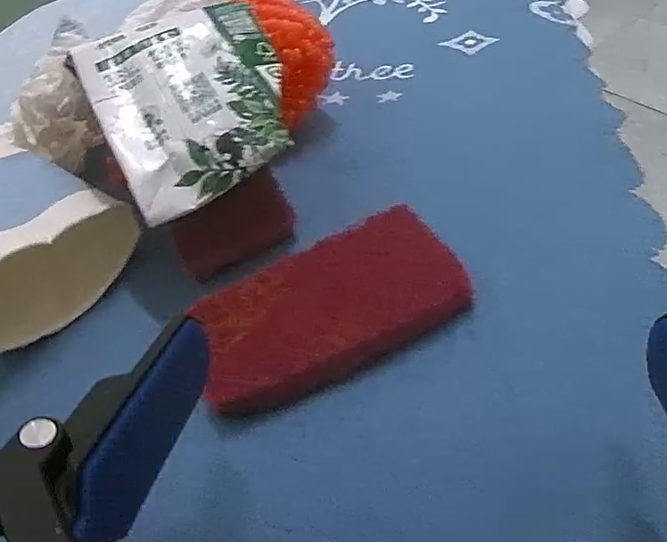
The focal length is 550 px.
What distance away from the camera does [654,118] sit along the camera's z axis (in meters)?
0.975

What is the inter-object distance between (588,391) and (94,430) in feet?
0.404

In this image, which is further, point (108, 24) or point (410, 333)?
point (108, 24)

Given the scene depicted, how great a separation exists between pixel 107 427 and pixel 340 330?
0.081m

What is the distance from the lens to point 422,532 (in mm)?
125

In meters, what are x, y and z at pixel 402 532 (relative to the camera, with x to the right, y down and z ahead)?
(0.014, 0.066, 0.126)

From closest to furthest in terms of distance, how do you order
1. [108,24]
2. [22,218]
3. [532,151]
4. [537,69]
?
[22,218] → [532,151] → [537,69] → [108,24]

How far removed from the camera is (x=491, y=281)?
17.2cm

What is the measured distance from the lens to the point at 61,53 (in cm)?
23.8

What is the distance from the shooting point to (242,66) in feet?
0.577

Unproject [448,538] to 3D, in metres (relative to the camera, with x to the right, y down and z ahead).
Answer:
(0.025, 0.068, 0.123)

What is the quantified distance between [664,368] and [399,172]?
138 millimetres

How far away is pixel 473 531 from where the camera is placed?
123 mm

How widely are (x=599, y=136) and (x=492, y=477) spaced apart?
152mm

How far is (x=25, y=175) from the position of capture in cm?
18.1

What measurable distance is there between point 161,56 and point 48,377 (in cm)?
12.0

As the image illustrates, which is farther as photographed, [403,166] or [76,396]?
[403,166]

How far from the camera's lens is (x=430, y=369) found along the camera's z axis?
155mm

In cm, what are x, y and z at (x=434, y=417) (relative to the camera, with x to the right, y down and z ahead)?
(2.6, 4.1, 14.5)

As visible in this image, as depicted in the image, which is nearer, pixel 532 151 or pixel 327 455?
pixel 327 455

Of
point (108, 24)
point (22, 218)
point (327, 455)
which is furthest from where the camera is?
point (108, 24)

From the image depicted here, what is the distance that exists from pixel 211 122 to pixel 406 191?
80 mm

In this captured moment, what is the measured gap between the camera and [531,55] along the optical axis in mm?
259
